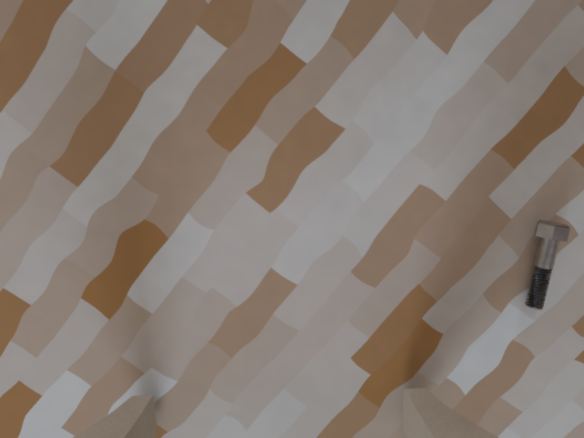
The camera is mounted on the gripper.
Q: Is the surface at x=461, y=285 more distant from the camera than 5.6cm? Return JSON.
A: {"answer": true}
Q: Which one is closer to the lens, the surface at x=574, y=7 or the surface at x=186, y=429, in this image? Return JSON.
A: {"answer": "surface at x=574, y=7"}
Q: What's the z-distance of the surface at x=55, y=339 from the camera? (Unit: centimeters) No need to be exact. Return JSON.
A: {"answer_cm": 13}
Q: Please tell me the depth of the bolt at pixel x=545, y=260 as seen from the camera. (Unit: centimeters) No need to be exact. Return JSON.
A: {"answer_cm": 12}
Q: What's the depth of the surface at x=499, y=111 in this frame? (Unit: centimeters) No need to be exact. Return JSON.
A: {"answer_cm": 12}
Q: Depth to the surface at x=47, y=194, please. (Unit: centimeters) No need to be exact. Return JSON.
A: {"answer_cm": 12}
Q: Distance from camera to the surface at x=515, y=216: does it exceed 30cm? Return JSON.
A: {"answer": false}
